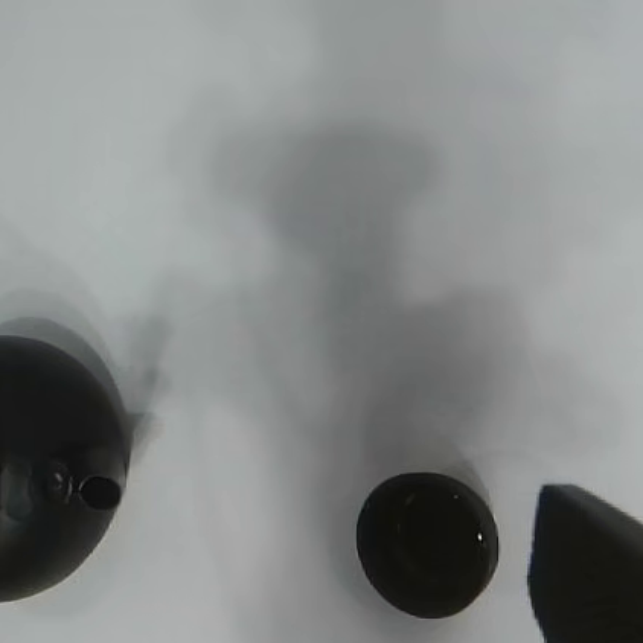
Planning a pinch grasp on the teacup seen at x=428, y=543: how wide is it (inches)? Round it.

About 2 in.

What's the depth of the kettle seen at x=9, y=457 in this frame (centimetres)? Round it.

About 32 cm.

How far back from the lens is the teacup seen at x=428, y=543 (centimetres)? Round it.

About 29 cm.

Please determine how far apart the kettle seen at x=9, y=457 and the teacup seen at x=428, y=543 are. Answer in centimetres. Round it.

About 17 cm.

